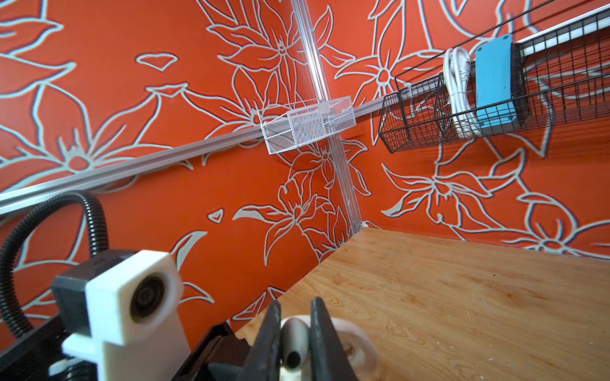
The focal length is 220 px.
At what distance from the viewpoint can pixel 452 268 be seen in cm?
52.0

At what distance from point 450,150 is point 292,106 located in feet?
1.555

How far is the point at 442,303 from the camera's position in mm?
441

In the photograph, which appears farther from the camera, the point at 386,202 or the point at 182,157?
the point at 386,202

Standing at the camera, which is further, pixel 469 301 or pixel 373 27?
pixel 373 27

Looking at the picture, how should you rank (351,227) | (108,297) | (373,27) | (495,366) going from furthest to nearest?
(351,227)
(373,27)
(495,366)
(108,297)

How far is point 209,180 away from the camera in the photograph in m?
0.555

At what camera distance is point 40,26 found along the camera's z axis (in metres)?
0.374

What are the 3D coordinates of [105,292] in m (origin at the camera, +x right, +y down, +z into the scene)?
(-0.085, 0.041, 0.091)

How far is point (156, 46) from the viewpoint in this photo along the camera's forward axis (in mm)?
487

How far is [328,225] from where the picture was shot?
0.819 metres

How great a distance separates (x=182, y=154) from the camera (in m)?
0.503

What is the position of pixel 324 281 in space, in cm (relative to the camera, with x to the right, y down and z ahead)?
(5.1, 23.5, 61.5)

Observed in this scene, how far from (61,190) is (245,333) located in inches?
17.97

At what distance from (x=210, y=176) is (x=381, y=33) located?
581 millimetres

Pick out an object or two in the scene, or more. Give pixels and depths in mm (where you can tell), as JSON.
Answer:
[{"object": "charging case", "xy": [353, 345], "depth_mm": 103}, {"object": "black wire basket", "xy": [414, 132]}, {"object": "blue box", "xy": [493, 84], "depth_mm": 387}]

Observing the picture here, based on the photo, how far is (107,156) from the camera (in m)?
0.433

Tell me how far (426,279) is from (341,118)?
1.473ft
